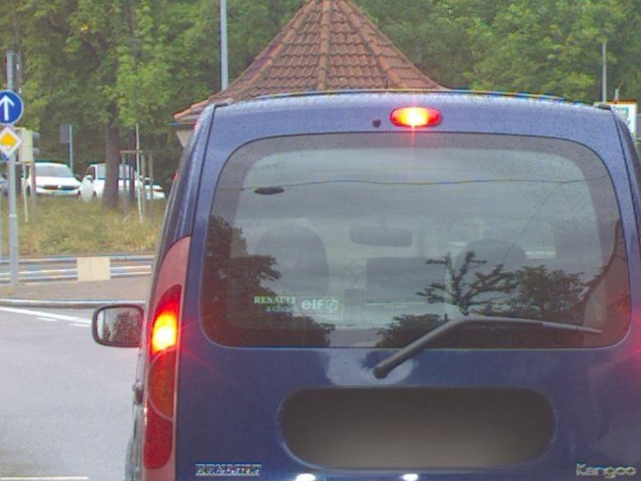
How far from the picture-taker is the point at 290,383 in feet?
28.8

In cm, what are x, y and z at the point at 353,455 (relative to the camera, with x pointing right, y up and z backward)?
(9, -58, -878)

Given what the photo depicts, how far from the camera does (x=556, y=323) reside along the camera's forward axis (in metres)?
8.80

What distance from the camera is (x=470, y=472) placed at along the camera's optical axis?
8.71m

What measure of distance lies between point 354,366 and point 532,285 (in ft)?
2.12

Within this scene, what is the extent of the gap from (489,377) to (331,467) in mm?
494

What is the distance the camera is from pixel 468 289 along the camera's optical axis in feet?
28.7

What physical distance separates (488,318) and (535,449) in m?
0.39

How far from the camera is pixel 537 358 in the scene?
878 cm

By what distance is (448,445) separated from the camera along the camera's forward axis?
8765 mm

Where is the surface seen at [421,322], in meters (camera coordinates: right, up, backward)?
(0.28, -0.22, -8.79)

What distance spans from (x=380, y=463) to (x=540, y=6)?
2771 inches

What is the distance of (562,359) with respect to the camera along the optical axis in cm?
891

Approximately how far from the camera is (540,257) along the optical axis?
891 cm

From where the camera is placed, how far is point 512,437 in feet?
28.8

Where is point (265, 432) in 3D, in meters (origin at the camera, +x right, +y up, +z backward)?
(-0.15, -0.52, -8.75)
